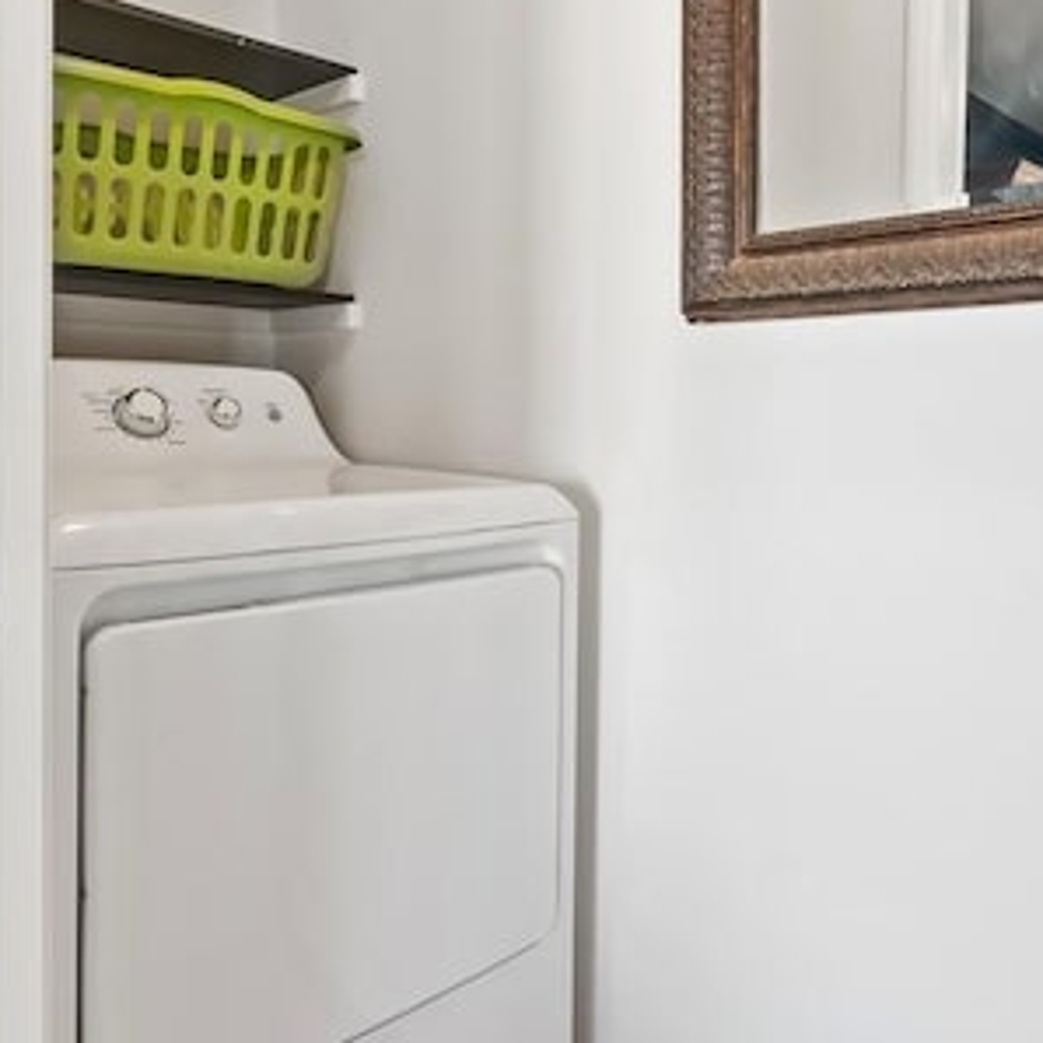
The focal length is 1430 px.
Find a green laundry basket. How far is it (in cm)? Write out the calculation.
Position in the image: (190, 176)
Edges: (54, 145), (337, 211)
Size in the image = √((337 - 54)² + (211 - 145)²) = 291 px
True size ≈ 44.8 cm
Depth = focal length · true size / size in the image = 1430 · 44.8 / 291 = 220.2 cm
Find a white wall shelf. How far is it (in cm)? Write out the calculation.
Position in the image: (187, 316)
Edges: (54, 313), (362, 320)
Size in the image = √((362 - 54)² + (320 - 313)²) = 308 px
True size ≈ 53.9 cm
Depth = focal length · true size / size in the image = 1430 · 53.9 / 308 = 250.2 cm
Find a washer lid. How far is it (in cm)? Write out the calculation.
Position in the image: (281, 512)
Edges: (54, 523), (561, 498)
Size in the image = √((561 - 54)² + (523 - 498)²) = 508 px
True size ≈ 59.6 cm
Depth = focal length · true size / size in the image = 1430 · 59.6 / 508 = 167.8 cm
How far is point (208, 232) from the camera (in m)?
2.247
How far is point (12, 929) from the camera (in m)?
1.345
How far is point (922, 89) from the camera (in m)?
1.743
